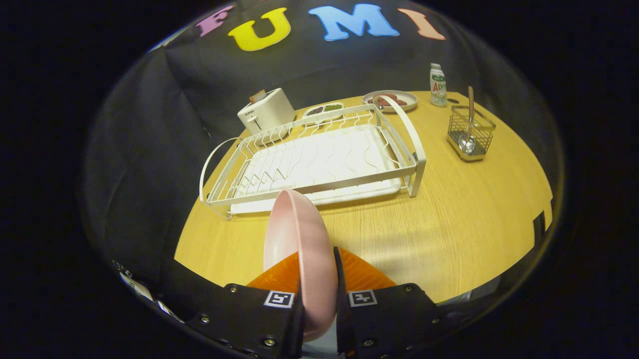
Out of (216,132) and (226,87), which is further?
(216,132)

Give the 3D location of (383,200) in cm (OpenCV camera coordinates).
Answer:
(9.2, 2.5, 24.3)

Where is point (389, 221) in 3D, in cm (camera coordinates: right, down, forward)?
(9.2, 5.8, 21.4)

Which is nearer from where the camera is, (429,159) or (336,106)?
(429,159)

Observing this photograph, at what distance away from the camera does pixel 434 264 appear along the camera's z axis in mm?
146

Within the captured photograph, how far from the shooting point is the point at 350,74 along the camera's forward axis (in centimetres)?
56.8

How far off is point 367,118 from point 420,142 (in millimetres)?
362

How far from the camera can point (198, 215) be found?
1.267ft

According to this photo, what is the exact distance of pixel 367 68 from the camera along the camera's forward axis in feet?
1.74

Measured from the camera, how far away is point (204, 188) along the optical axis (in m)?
0.49

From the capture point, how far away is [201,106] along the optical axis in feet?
2.11

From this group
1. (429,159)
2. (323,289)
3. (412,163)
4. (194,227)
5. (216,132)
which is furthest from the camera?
(216,132)

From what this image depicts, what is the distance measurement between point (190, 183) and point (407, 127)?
3.237 ft

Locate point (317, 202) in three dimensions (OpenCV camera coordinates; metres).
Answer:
(-0.011, 0.031, 0.276)

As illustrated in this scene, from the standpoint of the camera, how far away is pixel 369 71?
21.30 inches

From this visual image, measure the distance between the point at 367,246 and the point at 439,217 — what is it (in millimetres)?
113

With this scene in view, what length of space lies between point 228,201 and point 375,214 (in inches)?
10.04

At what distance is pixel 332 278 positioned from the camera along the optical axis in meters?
0.08

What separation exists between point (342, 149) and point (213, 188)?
305mm

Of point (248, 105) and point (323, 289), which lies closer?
point (323, 289)

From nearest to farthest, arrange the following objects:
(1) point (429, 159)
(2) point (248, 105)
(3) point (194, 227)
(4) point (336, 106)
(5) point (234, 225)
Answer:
(1) point (429, 159) → (5) point (234, 225) → (3) point (194, 227) → (2) point (248, 105) → (4) point (336, 106)

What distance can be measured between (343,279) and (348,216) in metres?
0.16

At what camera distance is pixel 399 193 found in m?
0.24
